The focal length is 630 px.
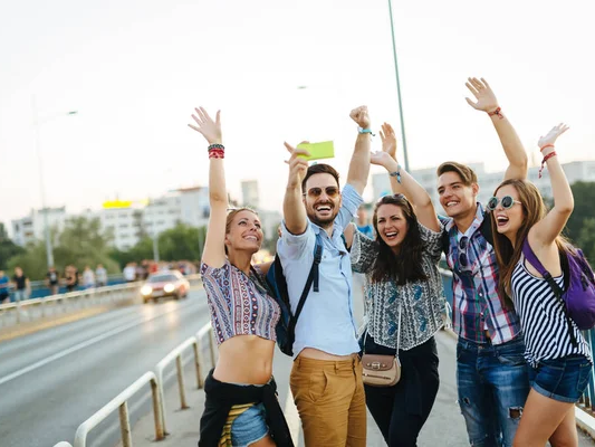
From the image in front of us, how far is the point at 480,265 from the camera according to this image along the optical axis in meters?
3.63

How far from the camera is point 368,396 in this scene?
3.88 m

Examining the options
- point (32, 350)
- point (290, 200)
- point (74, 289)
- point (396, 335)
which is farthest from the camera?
point (74, 289)

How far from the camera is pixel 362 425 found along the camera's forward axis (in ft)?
11.6

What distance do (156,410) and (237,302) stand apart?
11.3 feet

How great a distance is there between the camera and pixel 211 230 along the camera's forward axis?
11.1 ft

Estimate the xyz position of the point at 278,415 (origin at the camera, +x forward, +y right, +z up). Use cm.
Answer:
(331, -10, -100)

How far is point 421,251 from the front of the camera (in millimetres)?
3914

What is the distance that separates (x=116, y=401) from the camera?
483cm

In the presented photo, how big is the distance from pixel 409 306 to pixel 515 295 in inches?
25.5

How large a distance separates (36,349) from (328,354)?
13.7m

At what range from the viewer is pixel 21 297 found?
2453 cm

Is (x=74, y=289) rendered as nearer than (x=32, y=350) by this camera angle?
No

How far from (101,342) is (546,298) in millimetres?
14059

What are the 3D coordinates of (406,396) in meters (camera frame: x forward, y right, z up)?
(3.75, 0.65, -1.02)

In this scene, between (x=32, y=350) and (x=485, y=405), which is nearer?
(x=485, y=405)

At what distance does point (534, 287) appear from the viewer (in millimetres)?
3307

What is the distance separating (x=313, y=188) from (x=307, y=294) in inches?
24.1

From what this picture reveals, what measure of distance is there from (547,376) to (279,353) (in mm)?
8469

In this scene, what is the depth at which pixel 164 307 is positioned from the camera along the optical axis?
26.2 meters

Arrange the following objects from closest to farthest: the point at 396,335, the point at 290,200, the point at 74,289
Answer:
the point at 290,200 < the point at 396,335 < the point at 74,289

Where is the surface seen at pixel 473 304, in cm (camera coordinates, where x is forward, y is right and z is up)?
(366, 102, -47)

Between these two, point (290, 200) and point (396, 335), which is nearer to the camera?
point (290, 200)
